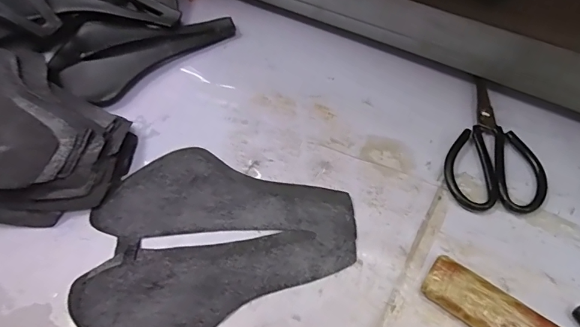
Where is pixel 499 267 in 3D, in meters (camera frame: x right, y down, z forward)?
(0.192, 0.094, 0.354)

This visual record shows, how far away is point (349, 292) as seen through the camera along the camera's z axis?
1.184 feet

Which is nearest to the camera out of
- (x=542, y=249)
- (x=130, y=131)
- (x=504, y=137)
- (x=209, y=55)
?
(x=542, y=249)

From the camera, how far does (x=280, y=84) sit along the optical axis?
50.0 cm

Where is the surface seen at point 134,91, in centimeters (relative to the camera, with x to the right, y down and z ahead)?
(-18.1, -8.6, 51.1)

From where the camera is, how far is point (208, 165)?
0.447 metres

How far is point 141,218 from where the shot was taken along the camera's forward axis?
41.7cm

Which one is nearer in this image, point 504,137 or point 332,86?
point 504,137

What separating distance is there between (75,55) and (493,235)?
519 millimetres

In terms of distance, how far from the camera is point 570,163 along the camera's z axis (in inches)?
15.74

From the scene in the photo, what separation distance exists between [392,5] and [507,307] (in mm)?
329

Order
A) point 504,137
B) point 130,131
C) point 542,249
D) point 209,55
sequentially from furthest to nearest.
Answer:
point 209,55 > point 130,131 > point 504,137 > point 542,249

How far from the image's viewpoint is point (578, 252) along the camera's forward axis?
0.352m

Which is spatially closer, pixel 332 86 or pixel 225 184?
pixel 225 184

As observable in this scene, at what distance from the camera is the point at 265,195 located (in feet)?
1.367

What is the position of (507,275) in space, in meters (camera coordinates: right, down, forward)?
(0.197, 0.101, 0.350)

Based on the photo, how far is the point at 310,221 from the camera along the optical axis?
395 millimetres

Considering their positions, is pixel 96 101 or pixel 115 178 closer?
pixel 115 178

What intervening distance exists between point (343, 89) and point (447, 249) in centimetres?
22.0

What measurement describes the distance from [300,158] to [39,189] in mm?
248

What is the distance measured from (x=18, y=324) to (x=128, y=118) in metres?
0.222

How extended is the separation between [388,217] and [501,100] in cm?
20.5

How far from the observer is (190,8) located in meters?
0.592
